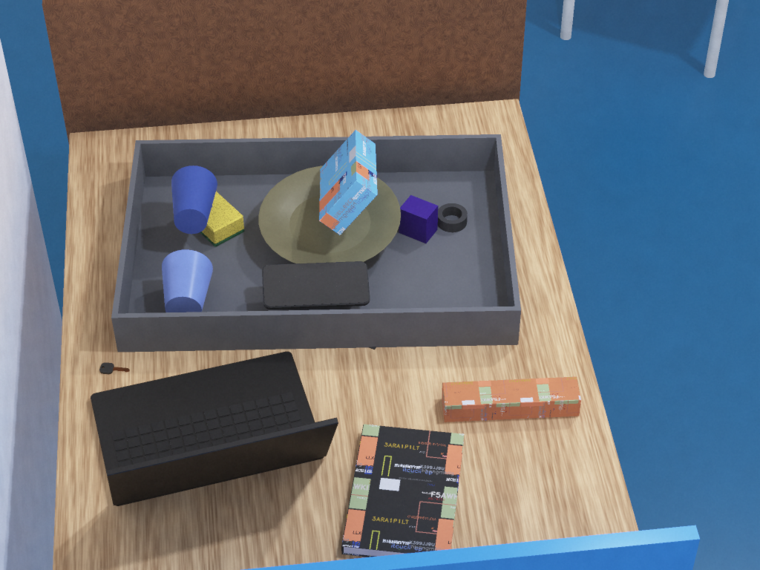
Give the depth of point column 591, row 148 relative to the camera. Answer in a sentence. Answer: Point column 591, row 148 has a depth from the camera of 3.71 metres.
Is the gap between the camera and the key at column 110, row 368 smaller than 1 metre? (yes/no) Answer: No.
Checking: how far is the cup at column 185, row 280 from my camera right now? Answer in a sentence. Answer: From where the picture was taken, the cup at column 185, row 280 is about 2.34 metres away.
camera to point column 253, row 202 distance pls
Tell me briefly. Answer: The depth of point column 253, row 202 is 2.57 metres.
Range to the block at column 418, row 219? Answer in a sentence. Answer: The camera sees the block at column 418, row 219 at a depth of 2.47 metres.
